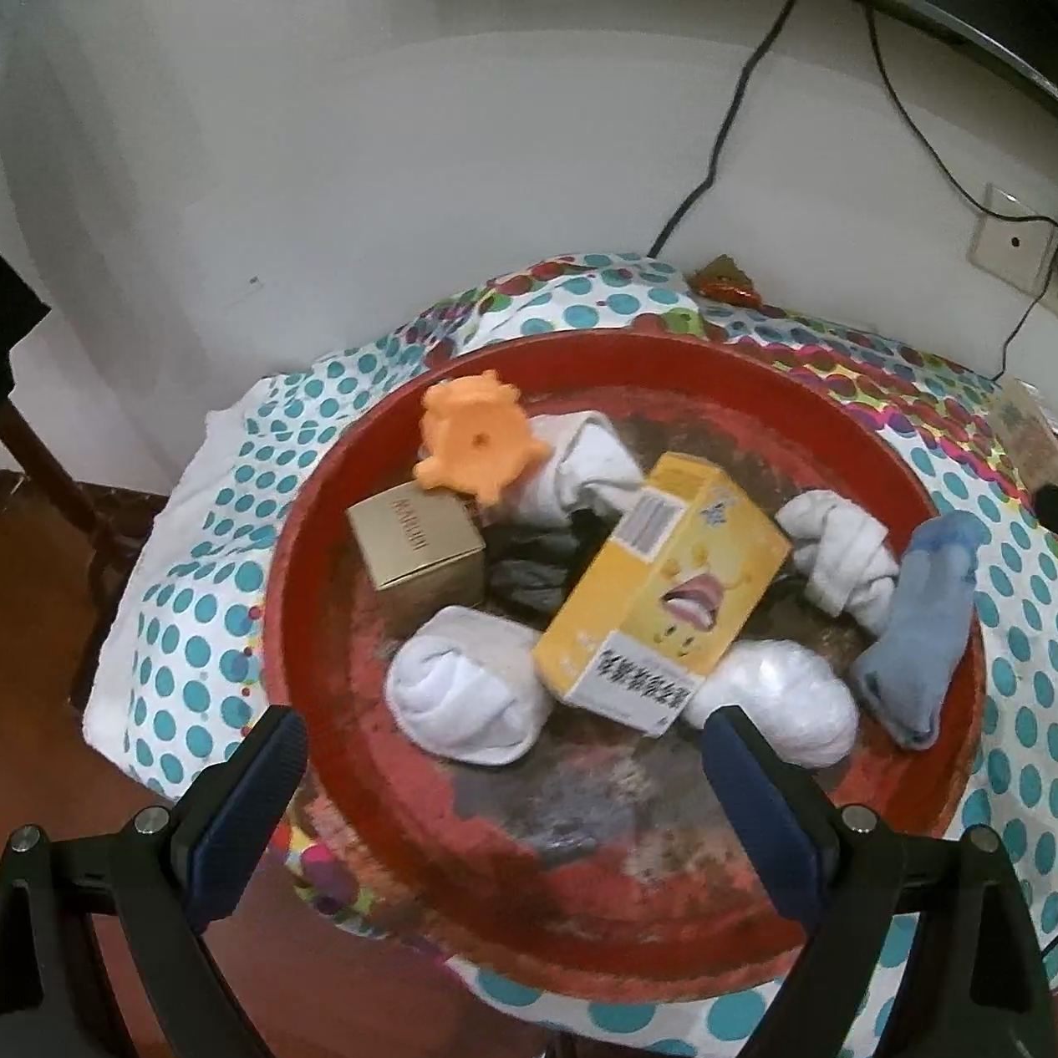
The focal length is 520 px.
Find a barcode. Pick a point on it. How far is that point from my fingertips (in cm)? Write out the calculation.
Where the fingertips would meet: pixel (503, 700), depth ≈ 13.1 cm
Barcode: pixel (643, 530), depth ≈ 16.0 cm
Forward = object depth − fingertip depth = 16.0 − 13.1 = 2.9 cm
Right of the fingertips ≈ 4.4 cm
Down from the fingertips ≈ -4.6 cm
Total distance = √(forward² + right² + down²) = √(2.9² + 4.4² + (-4.6)²) = 7.0 cm
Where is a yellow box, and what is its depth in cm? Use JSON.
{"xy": [684, 567], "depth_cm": 15.1}
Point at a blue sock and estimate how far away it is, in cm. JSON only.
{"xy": [903, 673], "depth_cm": 15.0}
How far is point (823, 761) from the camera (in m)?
0.153
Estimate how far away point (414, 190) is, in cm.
38.0
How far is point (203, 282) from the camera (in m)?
0.507
